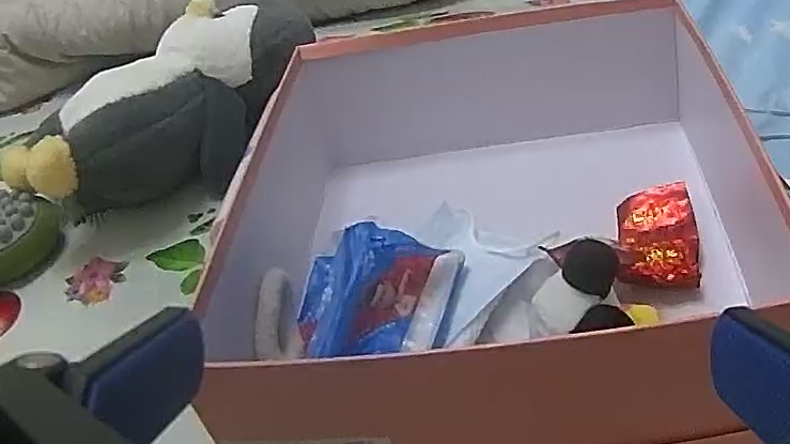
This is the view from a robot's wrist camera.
Q1. Distance of the red foil packet seen at column 656, row 218 relative to the green brush seen at column 9, row 232? Answer in a sentence.
A1. The distance is about 52.0 centimeters.

Q2. Planning a pinch grasp on the red foil packet: how wide is it? Answer in a sentence.
A2. My estimate is 5.3 centimeters.

Q3. Who is nearer to the camera, the green brush seen at column 9, row 232 or the red foil packet? Answer in a sentence.
A3. The closer one is the red foil packet.

Q4. What distance is the pink box from the camera at? Tell me briefly.
A4. Somewhere near 65.1 centimeters.

